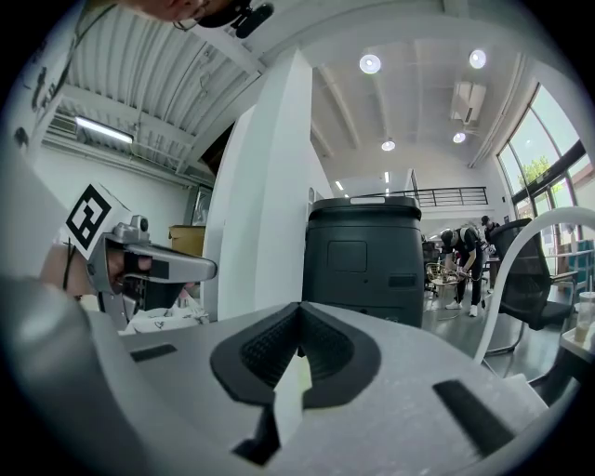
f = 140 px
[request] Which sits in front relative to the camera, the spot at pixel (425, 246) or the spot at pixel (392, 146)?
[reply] spot at pixel (425, 246)
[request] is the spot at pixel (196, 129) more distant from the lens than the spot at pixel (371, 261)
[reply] Yes
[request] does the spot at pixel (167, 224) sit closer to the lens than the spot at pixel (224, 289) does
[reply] No
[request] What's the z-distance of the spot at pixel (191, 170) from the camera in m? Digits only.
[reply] 2.53
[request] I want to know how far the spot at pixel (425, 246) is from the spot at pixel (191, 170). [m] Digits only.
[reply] 5.46
